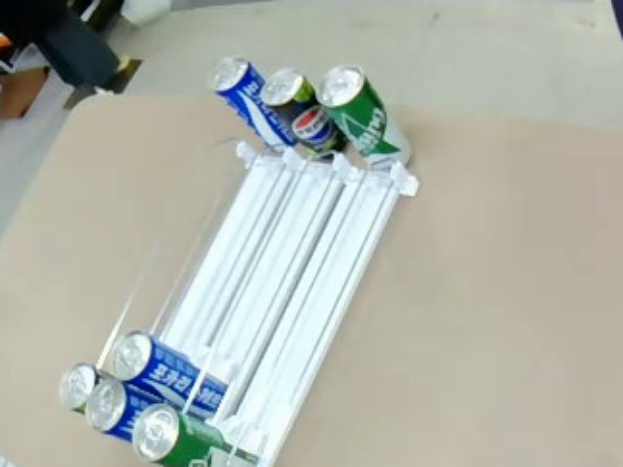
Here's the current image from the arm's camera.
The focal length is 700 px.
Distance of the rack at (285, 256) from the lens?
781 millimeters
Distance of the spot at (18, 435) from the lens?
877 millimeters
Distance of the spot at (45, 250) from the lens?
1039 millimeters
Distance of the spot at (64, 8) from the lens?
2426 millimeters
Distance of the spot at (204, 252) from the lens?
858 millimeters
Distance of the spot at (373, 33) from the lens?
2264 millimeters
